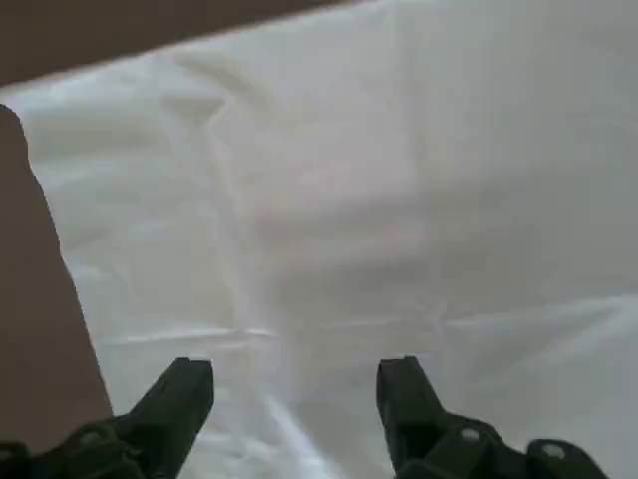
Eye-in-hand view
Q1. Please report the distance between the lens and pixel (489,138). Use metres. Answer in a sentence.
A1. The z-distance from the camera to pixel (489,138) is 0.415 meters.

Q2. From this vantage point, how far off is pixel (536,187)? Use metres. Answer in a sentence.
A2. Judging by eye, pixel (536,187) is 0.421 meters from the camera.

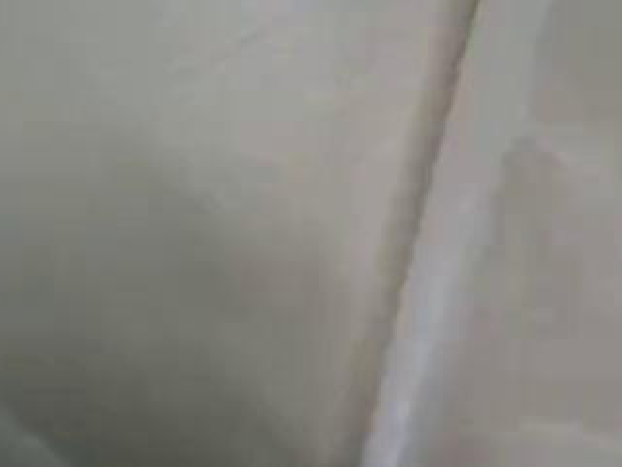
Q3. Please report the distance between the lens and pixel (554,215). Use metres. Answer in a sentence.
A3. The z-distance from the camera to pixel (554,215) is 0.160 meters.

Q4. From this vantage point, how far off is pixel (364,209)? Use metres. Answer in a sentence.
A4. Judging by eye, pixel (364,209) is 0.157 meters from the camera.

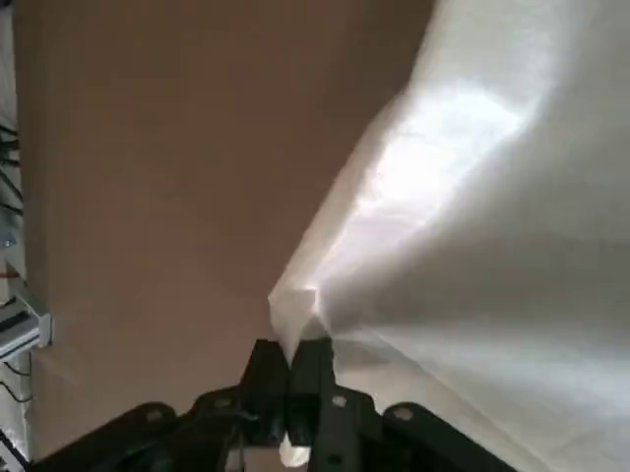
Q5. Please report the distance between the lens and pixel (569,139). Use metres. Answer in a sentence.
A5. The z-distance from the camera to pixel (569,139) is 0.094 meters.

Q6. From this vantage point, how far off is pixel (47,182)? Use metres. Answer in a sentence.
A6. Judging by eye, pixel (47,182) is 0.260 meters from the camera.

